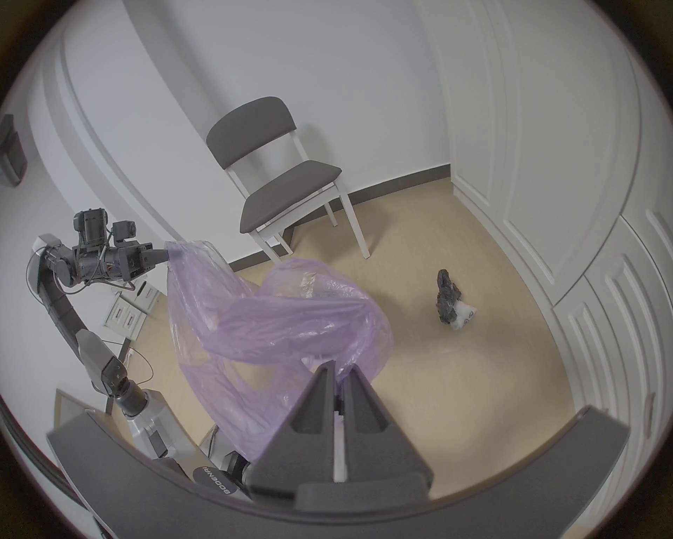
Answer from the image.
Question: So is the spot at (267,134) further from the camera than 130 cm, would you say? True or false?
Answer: false

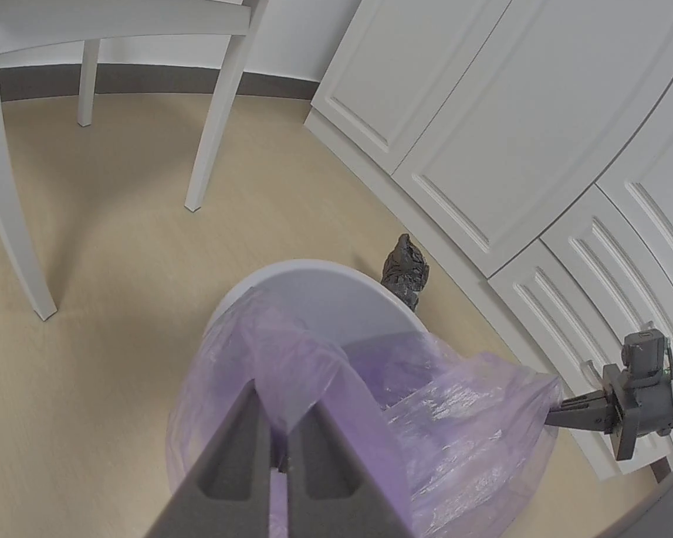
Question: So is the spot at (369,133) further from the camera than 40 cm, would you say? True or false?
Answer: true

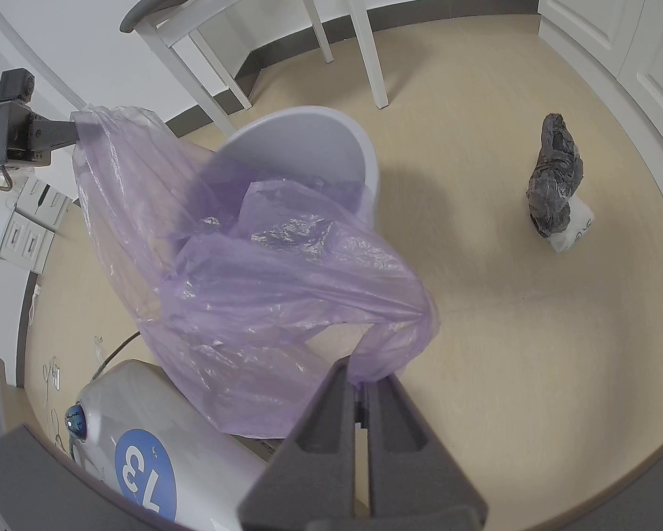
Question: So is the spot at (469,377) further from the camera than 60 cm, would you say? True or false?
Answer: false

